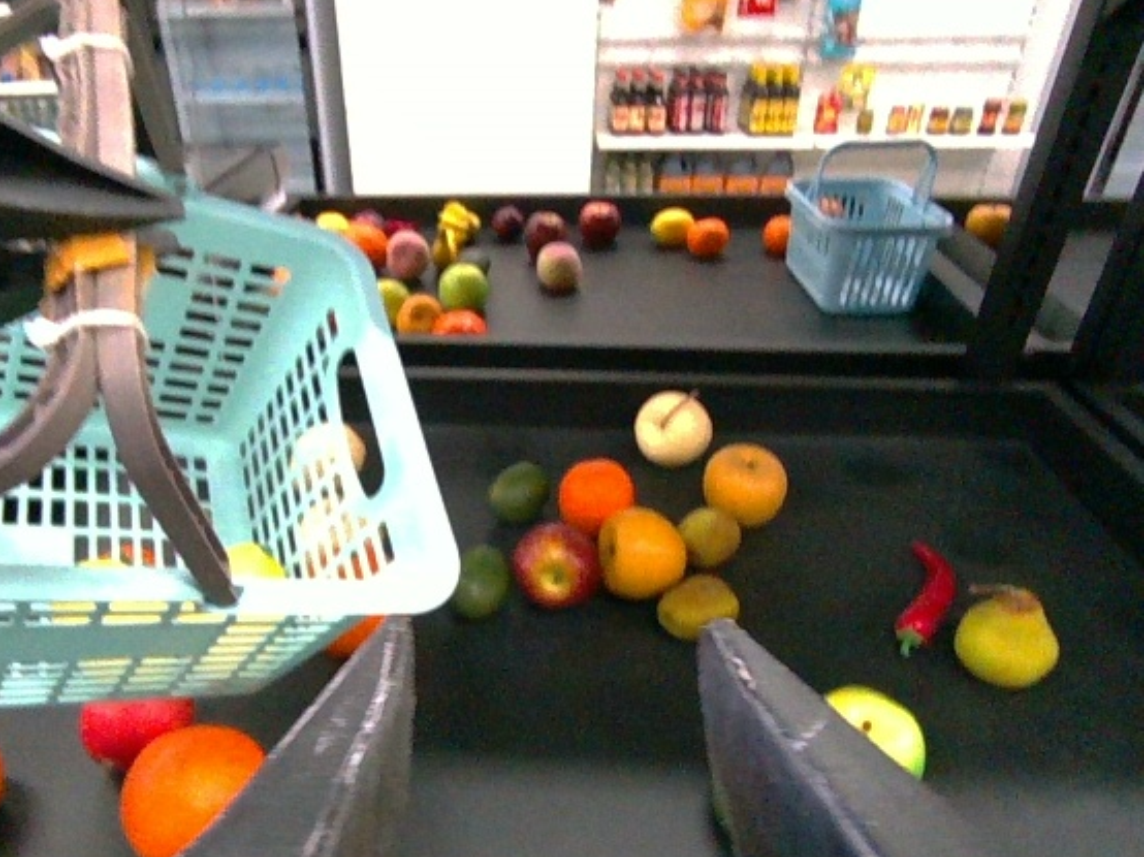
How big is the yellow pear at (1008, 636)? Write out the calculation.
Actual size ~ 8.3 cm
Endpoints: (993, 684), (1025, 588)
Size in the image = sqrt((1025 - 993)**2 + (684 - 588)**2) = 101 px
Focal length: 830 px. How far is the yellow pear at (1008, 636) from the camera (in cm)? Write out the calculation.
Depth = focal length * actual size / size in the image = 830 * 8.3 / 101 = 68.2 cm
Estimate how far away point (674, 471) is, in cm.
95.6
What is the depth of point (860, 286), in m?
1.328
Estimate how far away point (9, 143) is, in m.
0.252
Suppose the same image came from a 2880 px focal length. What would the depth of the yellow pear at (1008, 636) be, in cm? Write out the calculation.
Depth = focal length * actual size / size in the image = 2880 * 8.3 / 101 = 236.7 cm
